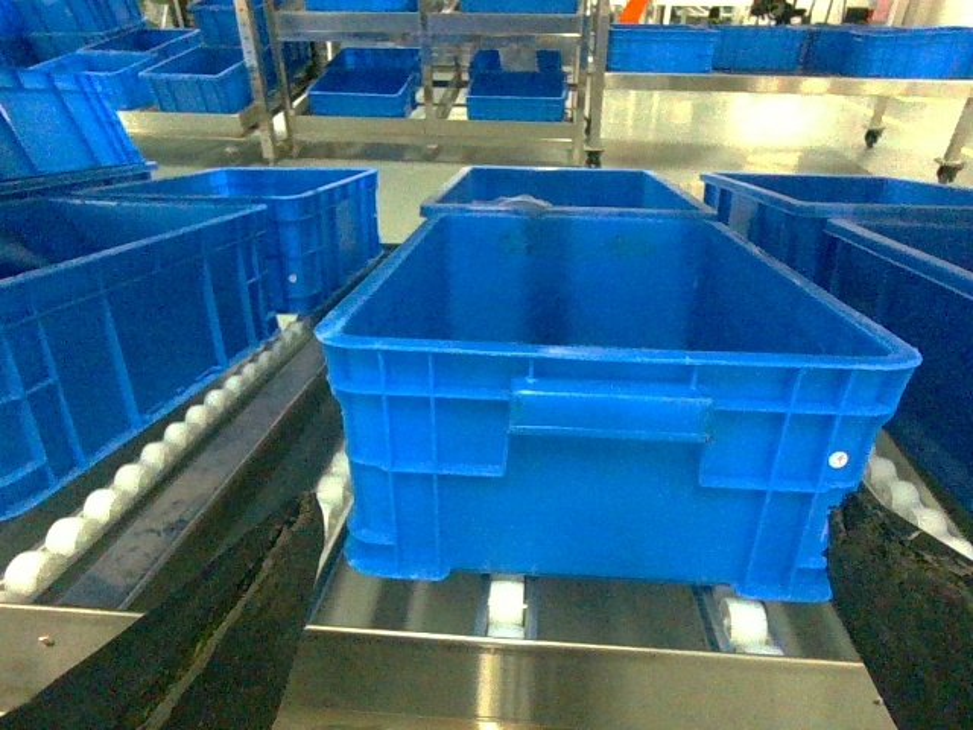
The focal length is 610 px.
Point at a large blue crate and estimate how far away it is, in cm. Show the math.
Location: (619, 396)
Opposite edges: (332, 386), (887, 418)
Span in the image = sqrt((887 - 332)^2 + (418 - 386)^2) = 556 px
Real span ≈ 29.8 cm
Depth = focal length * real span / span in the image = 610 * 29.8 / 556 = 32.7 cm
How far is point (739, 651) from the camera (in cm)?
35.6
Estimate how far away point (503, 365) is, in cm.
31.7
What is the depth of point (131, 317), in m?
0.525
